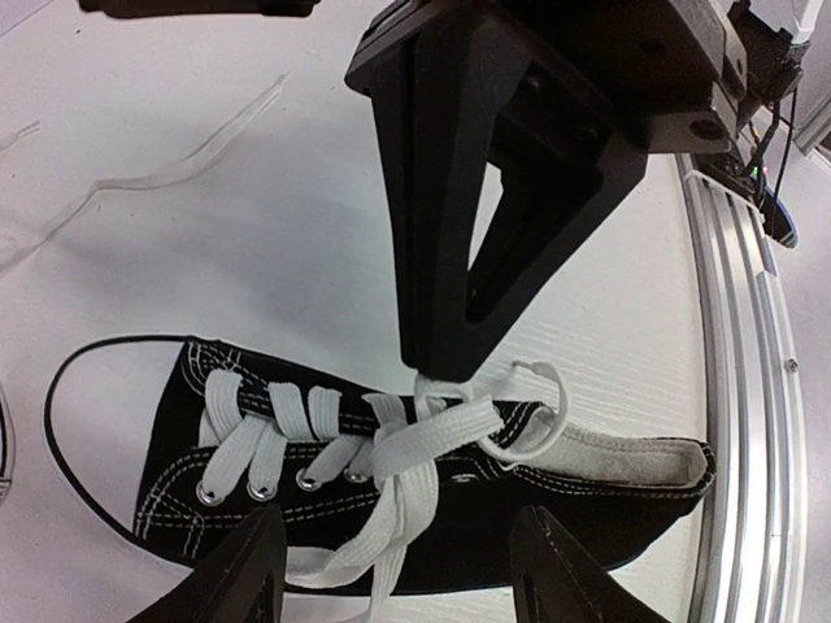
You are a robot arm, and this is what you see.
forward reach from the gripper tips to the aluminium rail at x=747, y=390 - 0.112 m
